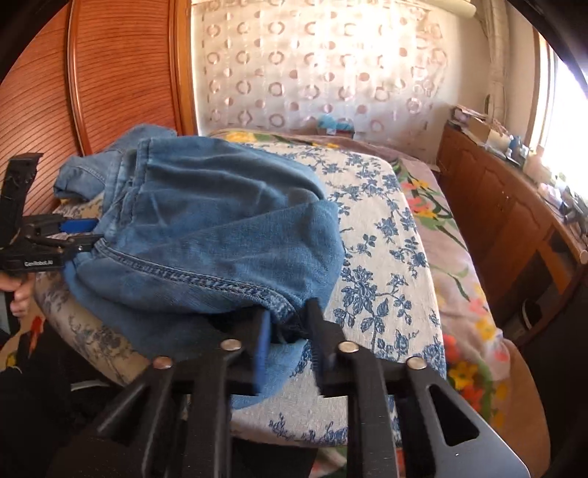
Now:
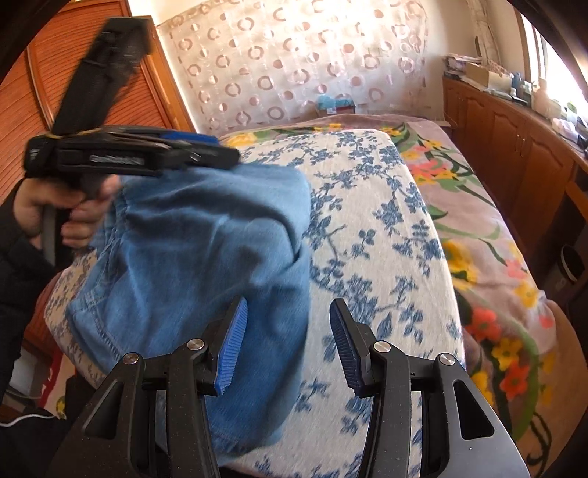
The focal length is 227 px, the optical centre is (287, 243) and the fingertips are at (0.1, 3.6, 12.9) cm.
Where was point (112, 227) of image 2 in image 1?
[126, 180]
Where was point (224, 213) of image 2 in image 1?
[262, 181]
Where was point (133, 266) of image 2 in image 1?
[155, 213]
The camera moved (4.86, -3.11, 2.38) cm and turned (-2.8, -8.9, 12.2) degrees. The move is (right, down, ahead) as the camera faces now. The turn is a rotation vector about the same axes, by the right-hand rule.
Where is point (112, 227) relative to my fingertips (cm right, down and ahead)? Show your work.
In image 1: (126, 180)
Lens distortion: too large to triangulate
Estimated depth ≈ 23.2 cm
Right of the camera ≈ -23.1 cm
Down from the camera ≈ -2.2 cm
Offset = (right, down, depth) - fingertips = (-23.1, -2.2, 23.2) - (0.1, 3.6, 12.9) = (-23.2, -5.8, 10.3) cm
Would closing now pinch that exact spot? no
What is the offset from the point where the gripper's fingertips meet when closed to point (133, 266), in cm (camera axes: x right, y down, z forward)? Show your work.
In image 1: (155, 213)
Lens distortion: too large to triangulate
Estimated depth ≈ 18.0 cm
Right of the camera ≈ -14.8 cm
Down from the camera ≈ 2.1 cm
Offset = (right, down, depth) - fingertips = (-14.8, 2.1, 18.0) - (0.1, 3.6, 12.9) = (-14.9, -1.5, 5.1) cm
Would closing now pinch that exact spot? no
